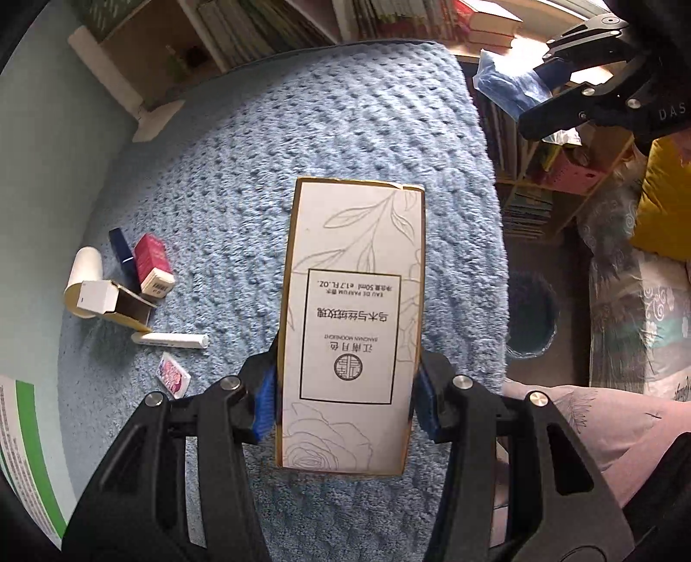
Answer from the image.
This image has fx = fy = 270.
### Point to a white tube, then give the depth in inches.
(170,339), 8.1 inches

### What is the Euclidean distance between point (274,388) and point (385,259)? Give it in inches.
2.3 inches

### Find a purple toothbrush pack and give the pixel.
This photo doesn't show any purple toothbrush pack.

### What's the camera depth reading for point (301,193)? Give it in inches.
3.6 inches

